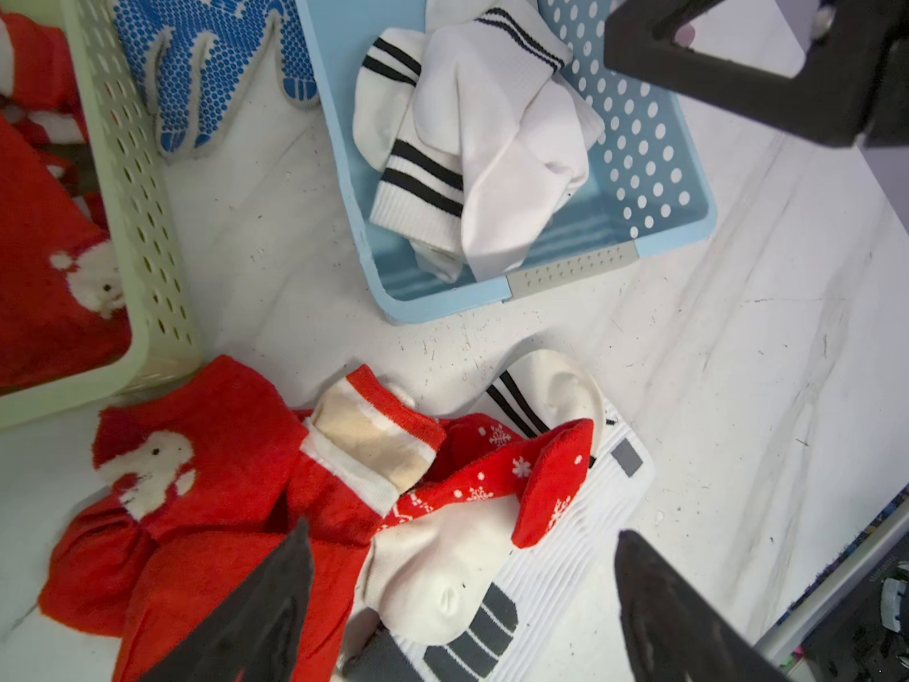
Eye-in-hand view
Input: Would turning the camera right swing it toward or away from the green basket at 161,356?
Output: Away from
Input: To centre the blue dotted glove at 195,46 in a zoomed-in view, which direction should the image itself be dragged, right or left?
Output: Right
